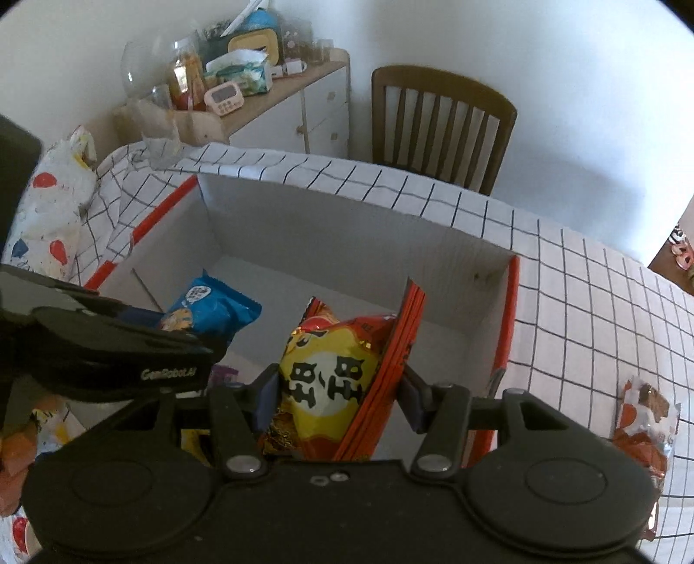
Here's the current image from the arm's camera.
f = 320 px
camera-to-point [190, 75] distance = 449 millimeters.
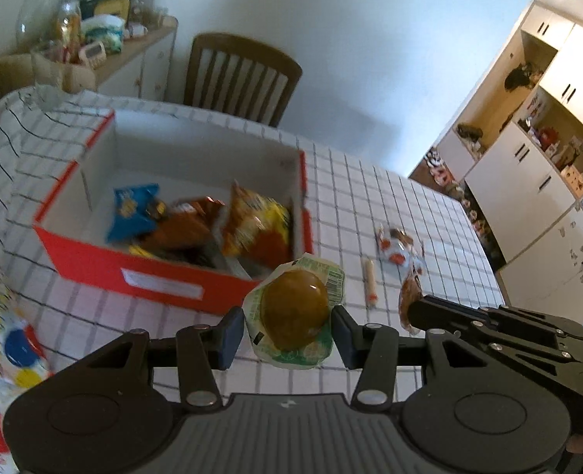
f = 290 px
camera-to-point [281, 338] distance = 133 millimeters.
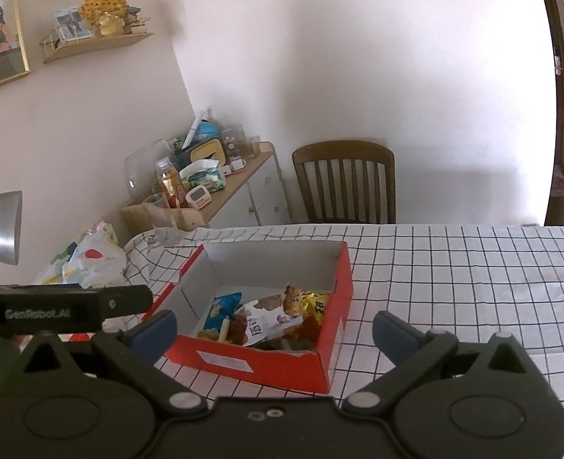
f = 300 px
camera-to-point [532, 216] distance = 1034 millimeters.
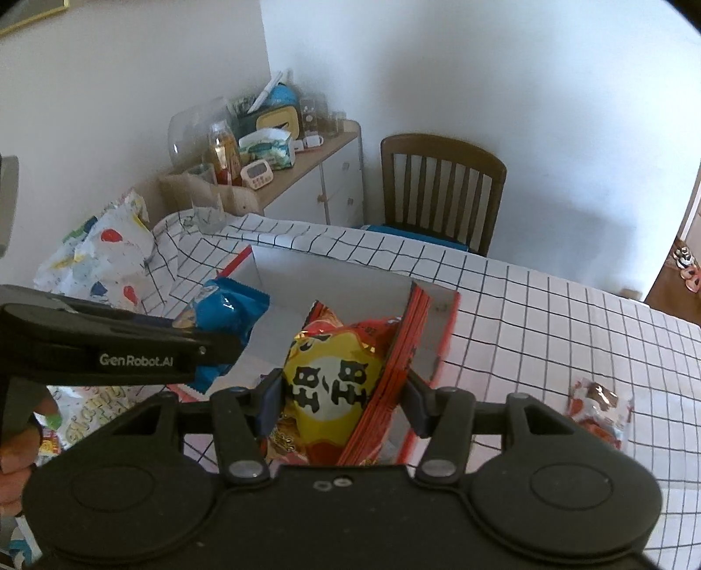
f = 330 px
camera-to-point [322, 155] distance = 872 millimeters.
